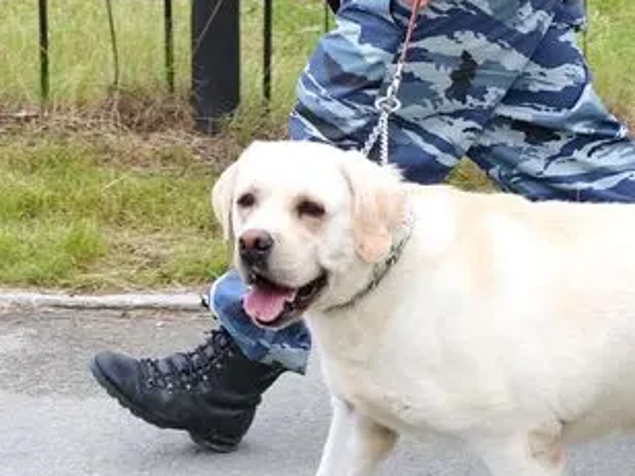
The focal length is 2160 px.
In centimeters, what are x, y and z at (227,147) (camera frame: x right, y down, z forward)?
(-30, -30, 718)

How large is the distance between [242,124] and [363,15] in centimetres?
277

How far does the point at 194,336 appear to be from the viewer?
5.67 meters

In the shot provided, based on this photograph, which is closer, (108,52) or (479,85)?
(479,85)

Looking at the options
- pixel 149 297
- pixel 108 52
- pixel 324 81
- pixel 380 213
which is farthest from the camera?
pixel 108 52

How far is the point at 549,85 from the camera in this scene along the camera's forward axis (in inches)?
189

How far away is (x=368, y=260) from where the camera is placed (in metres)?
3.67

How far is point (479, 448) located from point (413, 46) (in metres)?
1.09

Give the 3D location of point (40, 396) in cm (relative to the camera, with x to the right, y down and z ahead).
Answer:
(-66, 38, 516)

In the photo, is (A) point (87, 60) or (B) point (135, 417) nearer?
(B) point (135, 417)

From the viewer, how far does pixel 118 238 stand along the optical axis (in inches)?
253

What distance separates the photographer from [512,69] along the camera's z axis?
15.3ft

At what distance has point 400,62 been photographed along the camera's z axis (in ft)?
14.7

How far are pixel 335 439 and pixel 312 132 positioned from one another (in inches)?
29.8

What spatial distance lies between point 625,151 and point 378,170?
136 centimetres

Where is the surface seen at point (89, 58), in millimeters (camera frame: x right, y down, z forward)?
(-792, -624, 7539)

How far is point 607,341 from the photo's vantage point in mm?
3780

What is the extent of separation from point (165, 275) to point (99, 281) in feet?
0.62

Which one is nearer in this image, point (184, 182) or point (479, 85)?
point (479, 85)

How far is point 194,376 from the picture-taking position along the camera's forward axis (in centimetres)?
468

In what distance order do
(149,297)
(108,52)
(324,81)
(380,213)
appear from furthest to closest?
1. (108,52)
2. (149,297)
3. (324,81)
4. (380,213)

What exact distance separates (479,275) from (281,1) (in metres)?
5.14

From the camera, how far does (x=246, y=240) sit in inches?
141
